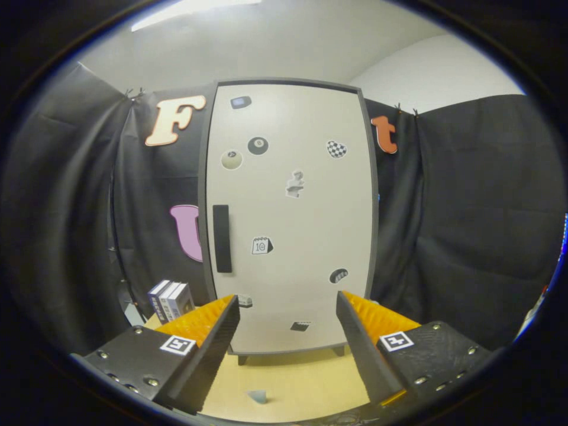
Is it the small boxes located at <171, 300> or the closed cabinet door located at <291, 219> that's farther from the camera? -> the small boxes
Let me know the depth of point <451, 244>. Give it in cm. -> around 78.3 cm
How distant is point <296, 255> from point <412, 221>? Give it in cm. -> around 95.9 cm
